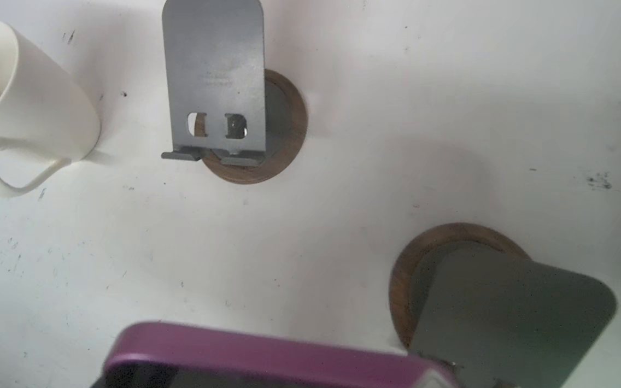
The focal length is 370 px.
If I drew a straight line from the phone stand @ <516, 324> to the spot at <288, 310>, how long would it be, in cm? 13.9 cm or so.
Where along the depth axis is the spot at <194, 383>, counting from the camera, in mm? The depth is 72 mm.
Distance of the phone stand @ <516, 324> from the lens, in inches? Close to 6.9 in.
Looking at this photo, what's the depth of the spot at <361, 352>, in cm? 7.1 cm.
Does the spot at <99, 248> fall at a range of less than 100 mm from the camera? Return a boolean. false
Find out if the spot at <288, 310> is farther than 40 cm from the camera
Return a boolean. false
